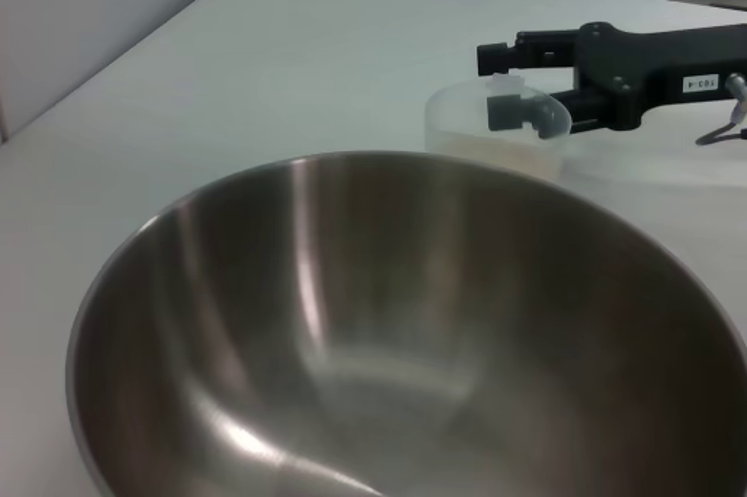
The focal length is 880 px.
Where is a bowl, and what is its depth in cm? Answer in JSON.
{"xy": [404, 337], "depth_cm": 40.3}
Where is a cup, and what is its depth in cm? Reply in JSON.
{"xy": [494, 118], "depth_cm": 48.0}
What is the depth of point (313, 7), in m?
0.74
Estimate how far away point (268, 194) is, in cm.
39.1
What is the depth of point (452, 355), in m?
0.40
